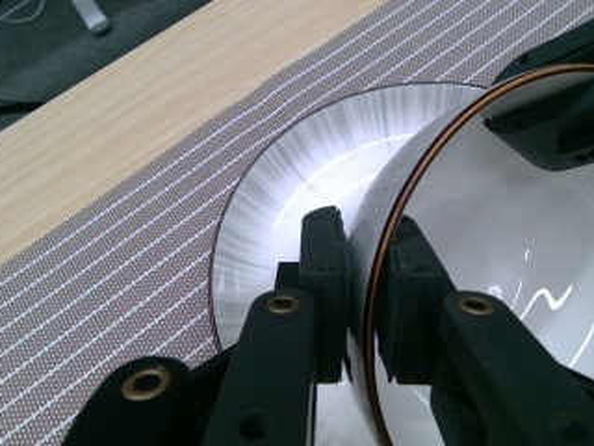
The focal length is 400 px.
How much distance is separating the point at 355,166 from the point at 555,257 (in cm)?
10.3

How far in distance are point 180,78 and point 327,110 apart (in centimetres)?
13.0

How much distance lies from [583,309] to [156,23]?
1.556 m

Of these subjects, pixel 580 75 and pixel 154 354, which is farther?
pixel 154 354

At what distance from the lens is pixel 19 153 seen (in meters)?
0.274

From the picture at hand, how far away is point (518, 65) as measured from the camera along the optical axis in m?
0.111

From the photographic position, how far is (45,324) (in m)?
0.212

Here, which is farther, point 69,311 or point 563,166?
point 69,311

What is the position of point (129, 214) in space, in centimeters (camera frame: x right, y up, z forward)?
(-9.5, 0.5, 23.4)

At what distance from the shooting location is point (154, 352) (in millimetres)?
194

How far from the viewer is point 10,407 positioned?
7.68 inches

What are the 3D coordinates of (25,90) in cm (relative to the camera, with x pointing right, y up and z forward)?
(-86.9, 42.6, 133.7)

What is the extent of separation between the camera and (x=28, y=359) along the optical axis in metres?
0.204

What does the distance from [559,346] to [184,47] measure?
29.0 cm

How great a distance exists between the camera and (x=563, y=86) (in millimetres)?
84

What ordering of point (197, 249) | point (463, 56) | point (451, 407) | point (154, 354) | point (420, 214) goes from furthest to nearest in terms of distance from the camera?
point (463, 56)
point (197, 249)
point (154, 354)
point (420, 214)
point (451, 407)

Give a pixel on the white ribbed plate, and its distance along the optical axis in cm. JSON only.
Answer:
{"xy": [299, 186], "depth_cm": 20.3}

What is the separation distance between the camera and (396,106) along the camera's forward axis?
7.96 inches
